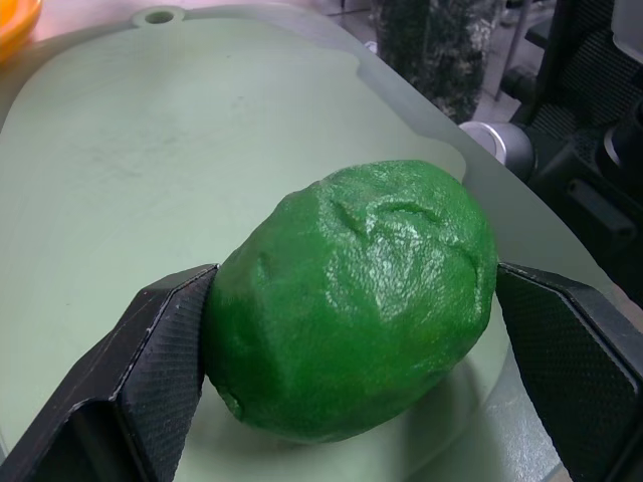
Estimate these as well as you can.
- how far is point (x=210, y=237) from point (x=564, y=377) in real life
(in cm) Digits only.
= 10.8
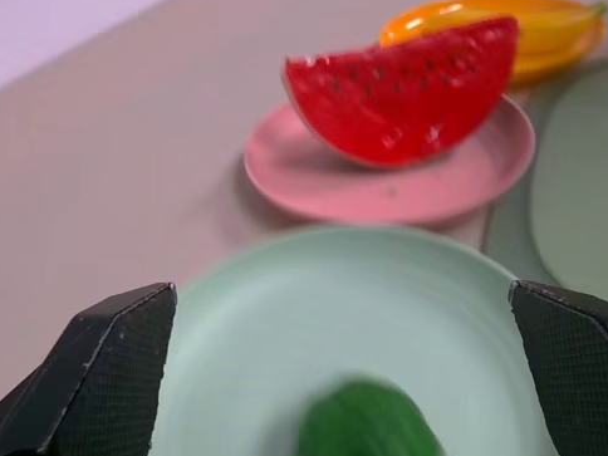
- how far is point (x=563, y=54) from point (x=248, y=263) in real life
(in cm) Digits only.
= 31.9
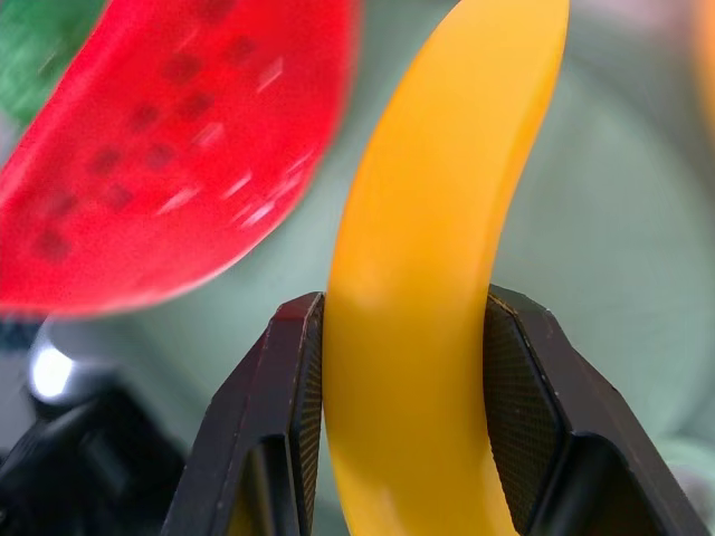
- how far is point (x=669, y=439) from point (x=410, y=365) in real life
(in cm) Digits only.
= 10.0
